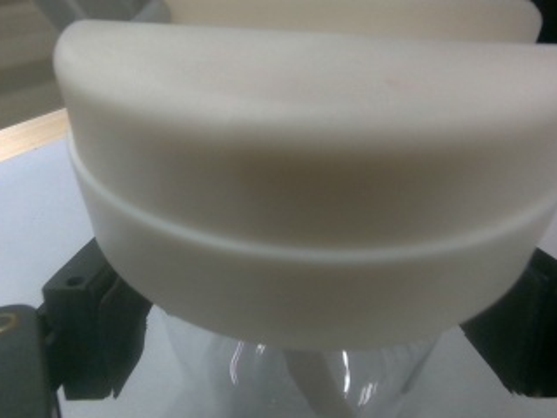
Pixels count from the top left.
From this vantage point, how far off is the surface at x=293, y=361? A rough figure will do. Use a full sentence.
Measured from the camera, the surface at x=293, y=361 is 0.13 metres away.

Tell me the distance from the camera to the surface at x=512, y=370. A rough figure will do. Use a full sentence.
The camera sees the surface at x=512, y=370 at a depth of 0.08 metres.

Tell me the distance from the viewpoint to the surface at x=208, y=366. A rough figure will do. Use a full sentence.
In this image, the depth of the surface at x=208, y=366 is roughly 0.13 metres.

